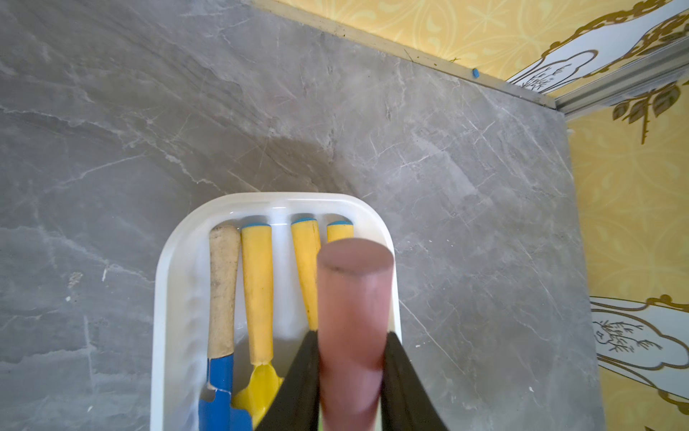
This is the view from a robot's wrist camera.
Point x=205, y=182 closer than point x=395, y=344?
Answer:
no
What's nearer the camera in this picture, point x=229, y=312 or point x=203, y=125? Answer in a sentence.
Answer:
Of point x=203, y=125 and point x=229, y=312, the one nearer the lens is point x=229, y=312.
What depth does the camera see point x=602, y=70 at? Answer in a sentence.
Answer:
Point x=602, y=70 sits 16.6 inches from the camera.
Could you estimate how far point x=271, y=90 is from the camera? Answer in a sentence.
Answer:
From where the picture was taken, point x=271, y=90 is about 9.7 inches away.
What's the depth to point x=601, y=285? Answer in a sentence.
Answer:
Point x=601, y=285 is at a depth of 18.0 inches.
